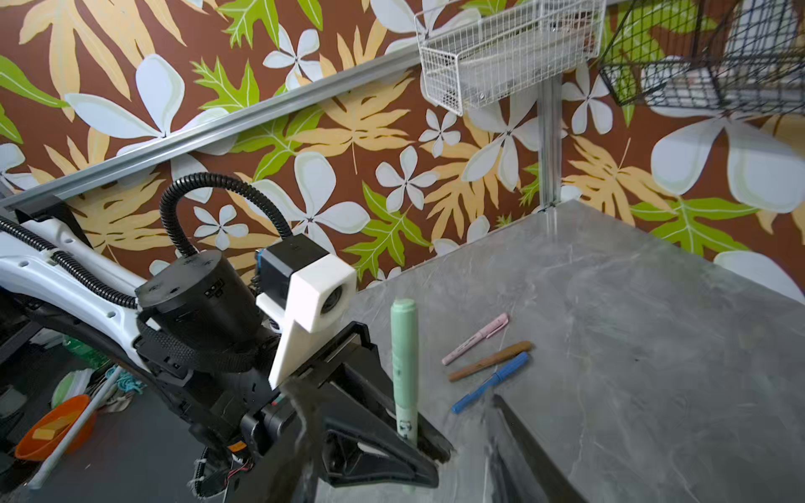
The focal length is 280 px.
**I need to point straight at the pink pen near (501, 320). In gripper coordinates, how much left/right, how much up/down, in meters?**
right by 0.177 meters and down by 0.234 meters

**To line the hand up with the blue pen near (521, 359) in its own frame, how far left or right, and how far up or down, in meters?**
right by 0.182 meters and down by 0.239 meters

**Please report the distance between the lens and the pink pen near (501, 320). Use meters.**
0.489 meters

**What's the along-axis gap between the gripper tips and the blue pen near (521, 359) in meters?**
0.246 meters

